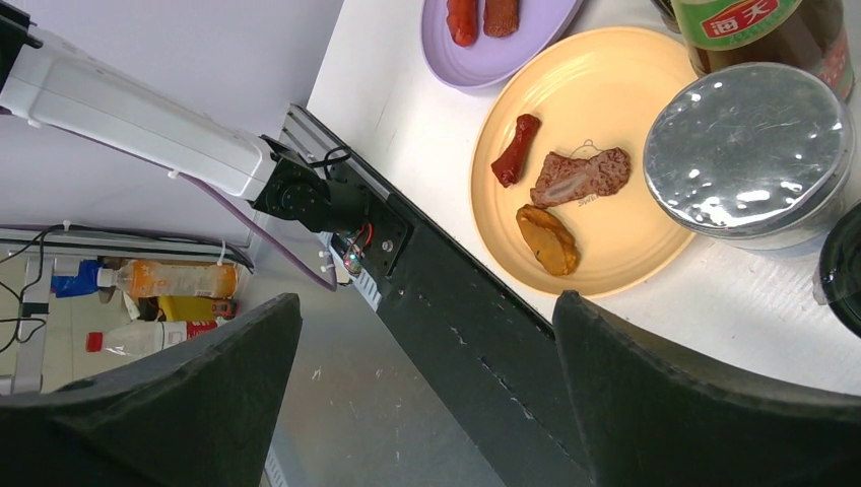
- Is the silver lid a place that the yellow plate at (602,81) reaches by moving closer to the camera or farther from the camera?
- closer
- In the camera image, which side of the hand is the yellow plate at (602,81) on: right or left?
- right
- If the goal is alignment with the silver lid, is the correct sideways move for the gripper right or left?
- right
